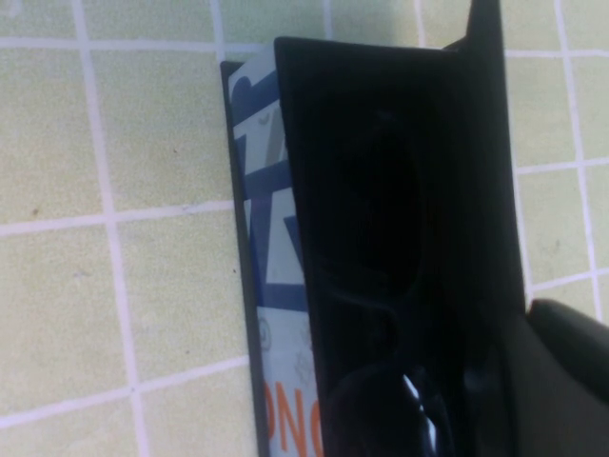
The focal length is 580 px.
Input: For my depth test, please say which of the point at x=225, y=178 and the case at x=270, y=247 is the farther object.
Output: point at x=225, y=178
Input: Let me know the depth of the point at x=73, y=89. (in millimeters) Leave out the unit.
Output: 157
Input: Can you estimate how far the point at x=225, y=178 is from the case at x=270, y=247? (in millimeters) Leave out the unit.
Output: 36
